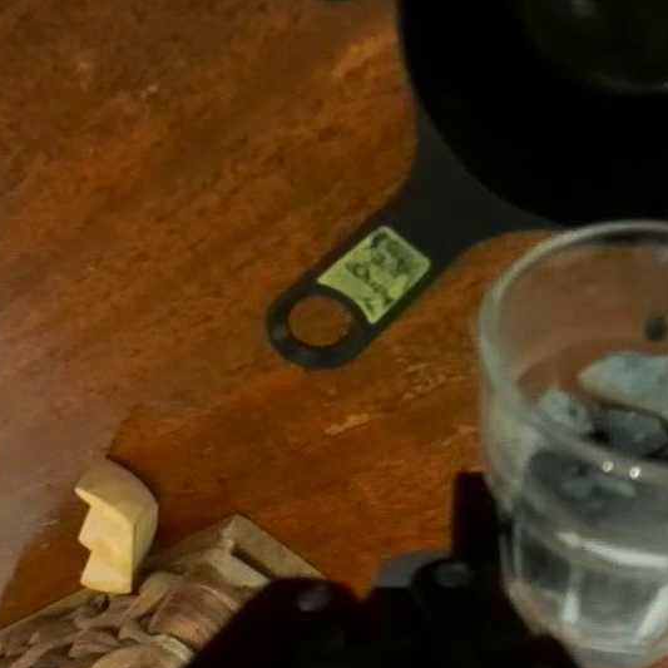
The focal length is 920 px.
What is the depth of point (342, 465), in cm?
32.1
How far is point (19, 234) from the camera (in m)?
0.28
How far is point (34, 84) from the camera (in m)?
0.24
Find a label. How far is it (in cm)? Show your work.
Pixel: (377, 271)
Edge pixels: (352, 249), (401, 299)
Span in pixels = sqrt((401 - 352)^2 + (299 - 249)^2) = 70 px
True span: about 1.5 cm
Depth = focal length * true span / span in pixels = 920 * 1.5 / 70 = 19.7 cm
